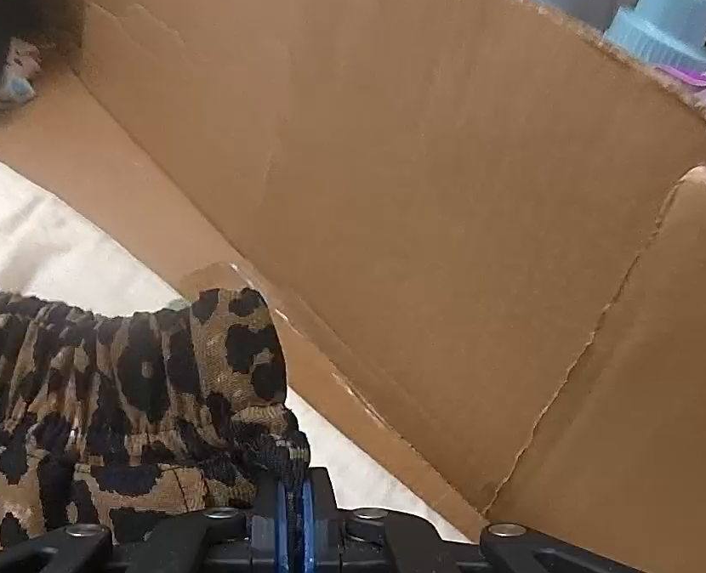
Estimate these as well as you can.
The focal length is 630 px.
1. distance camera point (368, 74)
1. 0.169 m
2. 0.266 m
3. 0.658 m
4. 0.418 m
2
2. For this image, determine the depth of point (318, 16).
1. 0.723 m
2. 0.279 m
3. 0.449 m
2
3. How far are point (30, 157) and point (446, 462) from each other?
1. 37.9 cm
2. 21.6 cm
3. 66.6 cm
1
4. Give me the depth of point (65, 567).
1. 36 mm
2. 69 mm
2
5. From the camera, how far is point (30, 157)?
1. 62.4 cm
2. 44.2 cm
2
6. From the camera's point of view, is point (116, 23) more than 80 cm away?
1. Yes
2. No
2
